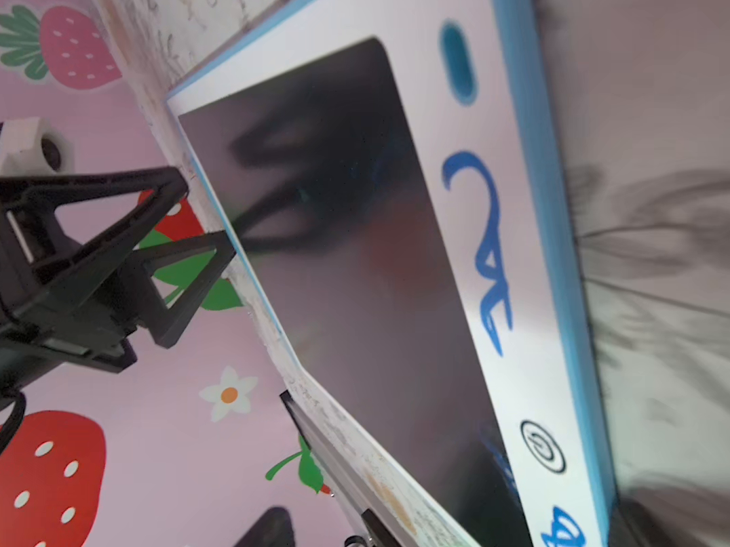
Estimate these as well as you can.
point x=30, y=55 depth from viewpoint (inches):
20.9
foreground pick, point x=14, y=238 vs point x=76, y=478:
point x=14, y=238
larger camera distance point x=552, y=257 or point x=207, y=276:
point x=207, y=276
